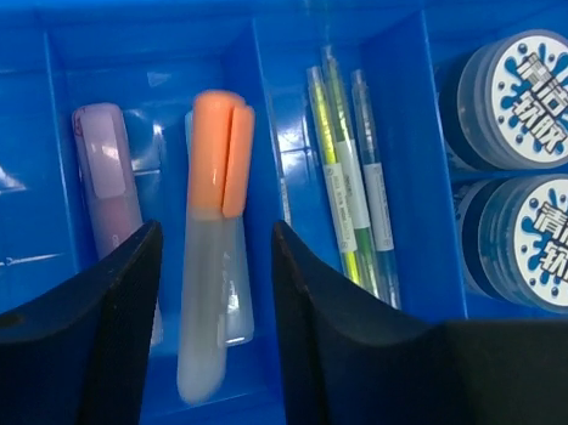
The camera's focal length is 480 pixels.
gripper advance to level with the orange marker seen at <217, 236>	3cm.
